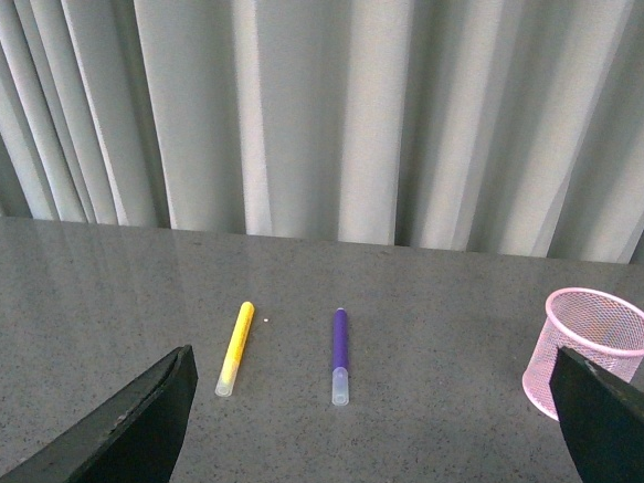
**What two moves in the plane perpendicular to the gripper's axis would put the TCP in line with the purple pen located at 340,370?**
right 0.3cm, down 22.9cm

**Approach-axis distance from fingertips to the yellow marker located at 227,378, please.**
23.8cm

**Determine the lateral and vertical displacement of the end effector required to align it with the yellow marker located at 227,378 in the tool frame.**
left 10.6cm, down 23.1cm

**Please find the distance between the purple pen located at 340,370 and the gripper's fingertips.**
33.6cm

